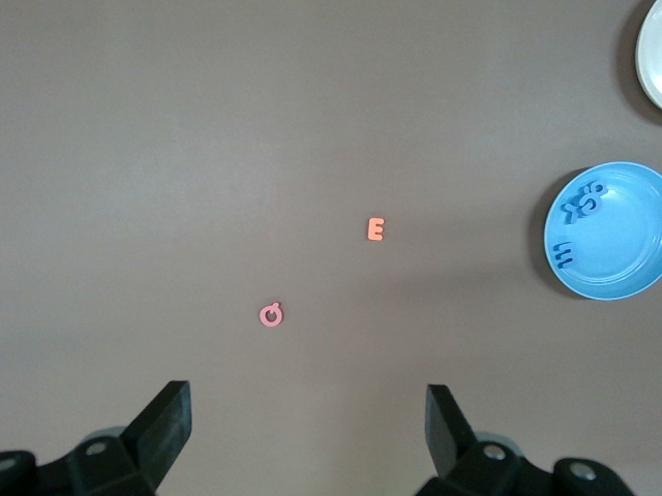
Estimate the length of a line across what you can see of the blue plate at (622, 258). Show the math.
Actual size: about 19.5 cm
Edge pixels: (602, 164), (602, 300)
Apparent size = 300 - 164 = 136 px
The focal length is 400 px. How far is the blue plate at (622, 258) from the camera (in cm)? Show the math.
Depth = focal length * actual size / apparent size = 400 * 19.5 / 136 = 57.4 cm
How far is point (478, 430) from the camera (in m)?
0.634
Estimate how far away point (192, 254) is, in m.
0.592
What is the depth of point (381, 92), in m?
0.560
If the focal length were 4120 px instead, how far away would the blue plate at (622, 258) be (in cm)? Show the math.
Depth = focal length * actual size / apparent size = 4120 * 19.5 / 136 = 590.7 cm
